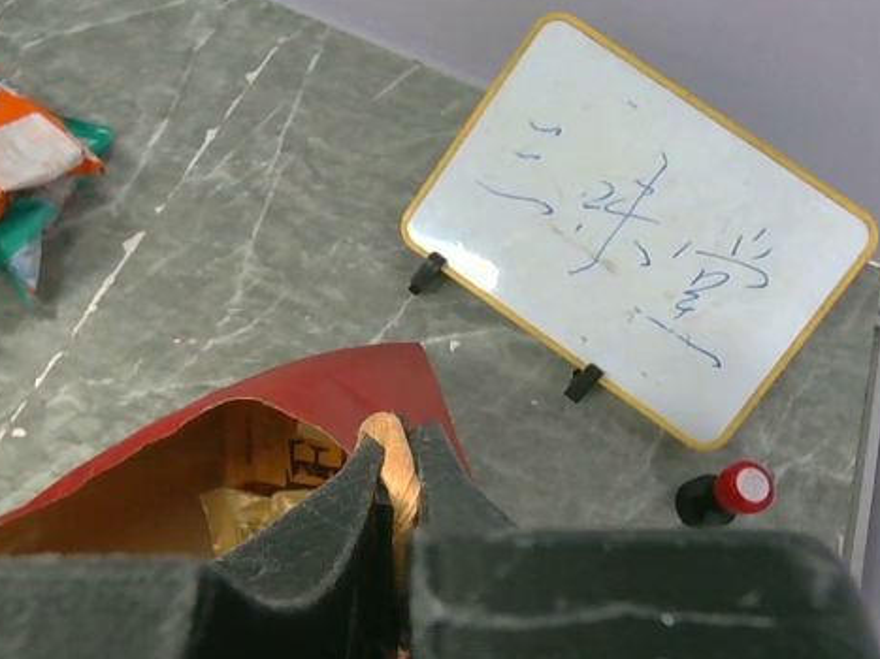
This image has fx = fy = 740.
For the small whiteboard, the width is 210 mm.
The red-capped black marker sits 527 mm from the camera.
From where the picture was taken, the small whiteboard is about 556 mm away.
